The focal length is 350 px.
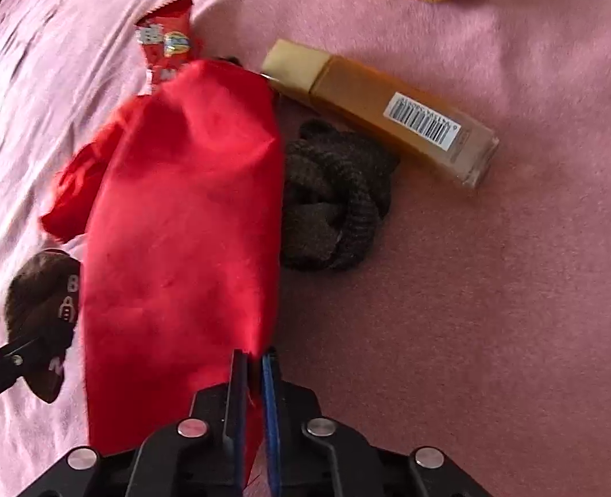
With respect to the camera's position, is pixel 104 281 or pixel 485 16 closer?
pixel 104 281

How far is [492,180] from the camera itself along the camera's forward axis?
14.4cm

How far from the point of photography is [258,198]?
119mm

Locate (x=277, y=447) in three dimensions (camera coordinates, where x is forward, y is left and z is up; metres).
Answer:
(0.070, 0.005, -0.045)

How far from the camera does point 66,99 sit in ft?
0.900

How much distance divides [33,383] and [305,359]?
14.9cm

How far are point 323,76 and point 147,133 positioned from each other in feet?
0.286

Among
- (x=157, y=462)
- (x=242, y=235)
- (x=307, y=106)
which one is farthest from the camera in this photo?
(x=307, y=106)

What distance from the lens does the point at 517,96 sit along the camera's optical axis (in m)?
0.147

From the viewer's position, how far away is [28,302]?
0.484ft

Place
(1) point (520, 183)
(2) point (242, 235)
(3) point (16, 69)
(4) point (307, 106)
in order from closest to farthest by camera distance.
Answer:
(2) point (242, 235)
(1) point (520, 183)
(4) point (307, 106)
(3) point (16, 69)

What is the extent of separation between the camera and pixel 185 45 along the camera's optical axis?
203mm

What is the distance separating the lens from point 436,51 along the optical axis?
16.5 cm

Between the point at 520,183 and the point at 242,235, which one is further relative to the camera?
the point at 520,183

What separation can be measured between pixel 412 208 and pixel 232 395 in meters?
0.111

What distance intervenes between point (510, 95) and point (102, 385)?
0.233 meters

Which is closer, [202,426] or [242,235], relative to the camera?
[202,426]

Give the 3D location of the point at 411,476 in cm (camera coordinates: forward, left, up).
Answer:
(6.2, -2.5, -4.8)

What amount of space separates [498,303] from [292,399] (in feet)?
0.321

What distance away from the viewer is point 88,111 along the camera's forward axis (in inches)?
9.92

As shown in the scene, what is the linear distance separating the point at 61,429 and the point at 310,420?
22.9 centimetres

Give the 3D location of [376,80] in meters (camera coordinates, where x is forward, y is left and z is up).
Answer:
(0.145, -0.034, 0.076)

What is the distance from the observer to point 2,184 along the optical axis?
0.953 ft
